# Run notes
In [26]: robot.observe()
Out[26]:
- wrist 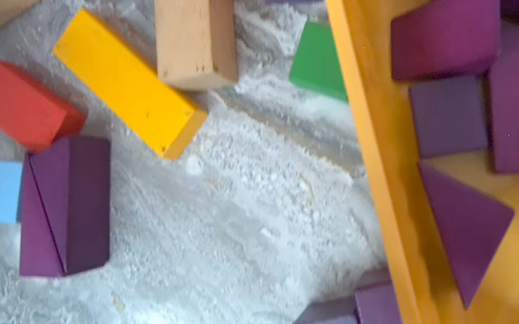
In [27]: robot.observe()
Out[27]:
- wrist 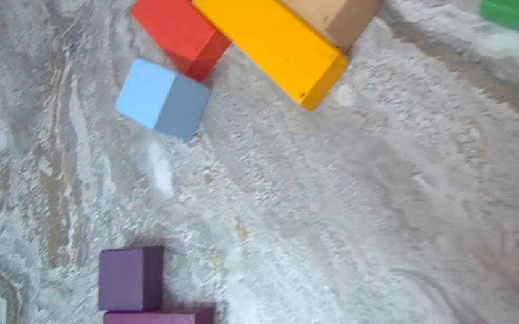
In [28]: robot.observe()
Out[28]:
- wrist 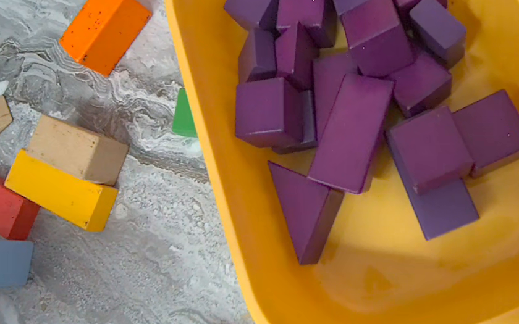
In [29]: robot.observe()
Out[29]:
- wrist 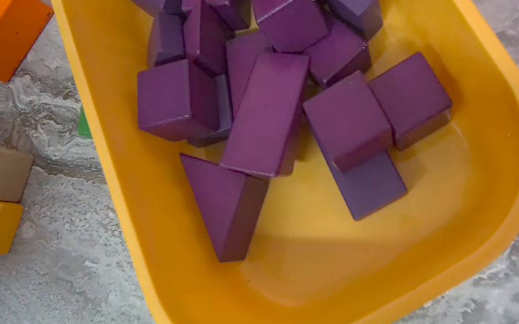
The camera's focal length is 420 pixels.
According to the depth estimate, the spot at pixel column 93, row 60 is 21.9 centimeters from the camera.
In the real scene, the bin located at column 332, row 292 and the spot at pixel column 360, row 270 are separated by 1.7 centimeters, point to point.
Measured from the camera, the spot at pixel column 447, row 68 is 18.4 centimeters away.
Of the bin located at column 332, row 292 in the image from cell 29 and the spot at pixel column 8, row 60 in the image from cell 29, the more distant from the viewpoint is the spot at pixel column 8, row 60 in the image from cell 29.
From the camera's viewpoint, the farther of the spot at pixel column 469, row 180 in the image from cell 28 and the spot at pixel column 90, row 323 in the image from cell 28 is the spot at pixel column 90, row 323 in the image from cell 28.
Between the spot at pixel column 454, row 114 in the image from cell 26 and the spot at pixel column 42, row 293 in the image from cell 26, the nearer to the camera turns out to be the spot at pixel column 454, row 114 in the image from cell 26.
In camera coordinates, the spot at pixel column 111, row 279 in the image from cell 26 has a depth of 24.6 centimeters.
